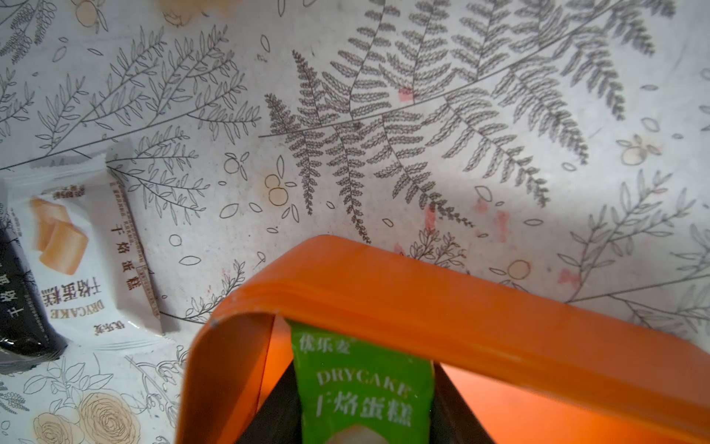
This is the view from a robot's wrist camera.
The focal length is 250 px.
Q: How far must the jaws travel forward to reach the level of the white packet near (72, 221) (cm)? Round it. Return JSON.
A: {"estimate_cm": 3}
Q: what's the in-plane offset to the white packet near (72, 221) from the tool tip's line
Give it in cm. Round it. Return JSON. Count right and up as positive.
A: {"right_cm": -12, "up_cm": 4}
Q: from the fingertips, is the green packet near (366, 387) under 5 centimetres away
Return JSON.
A: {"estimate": true}
